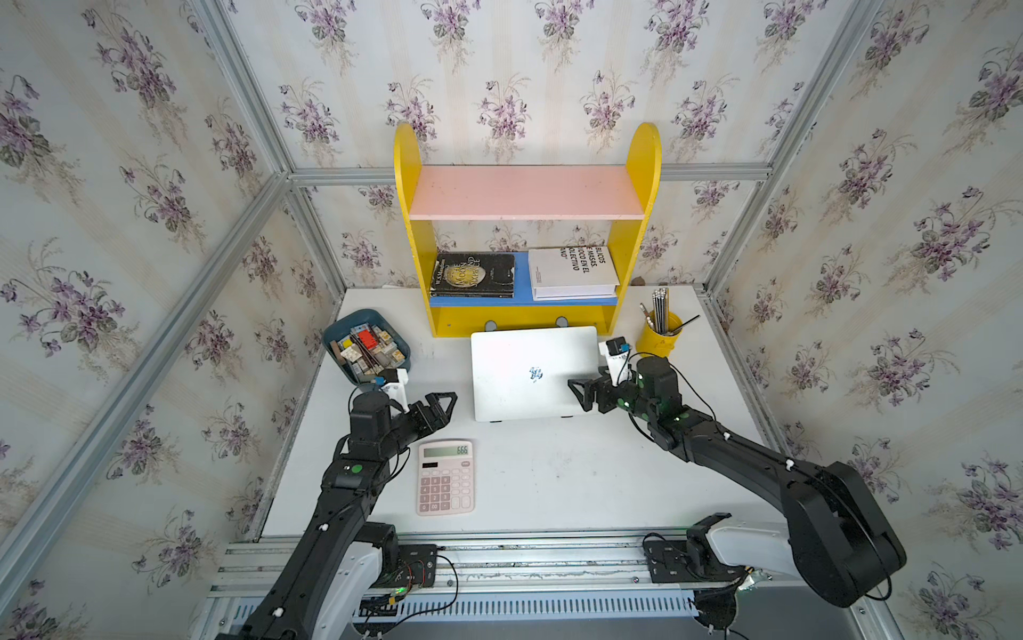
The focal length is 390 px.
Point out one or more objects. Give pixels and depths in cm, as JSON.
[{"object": "black book gold emblem", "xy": [455, 274], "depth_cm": 104.2}, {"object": "pink calculator", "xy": [445, 469], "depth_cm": 84.4}, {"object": "yellow pink blue shelf", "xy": [432, 193], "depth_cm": 85.5}, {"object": "white paperback book", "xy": [553, 273], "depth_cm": 101.1}]
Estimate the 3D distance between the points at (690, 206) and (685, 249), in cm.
14.7
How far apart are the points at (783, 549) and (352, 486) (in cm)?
57.6
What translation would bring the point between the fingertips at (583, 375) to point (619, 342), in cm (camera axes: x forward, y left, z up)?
-10.6, -5.2, 8.0
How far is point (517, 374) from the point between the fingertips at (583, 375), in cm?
15.7
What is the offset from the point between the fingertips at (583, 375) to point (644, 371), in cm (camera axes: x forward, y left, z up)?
-18.8, -7.3, 3.3
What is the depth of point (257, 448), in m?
0.87
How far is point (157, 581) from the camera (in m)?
0.62
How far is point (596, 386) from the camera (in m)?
0.77
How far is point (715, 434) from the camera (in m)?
0.59
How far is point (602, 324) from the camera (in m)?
1.13
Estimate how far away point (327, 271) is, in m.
1.18
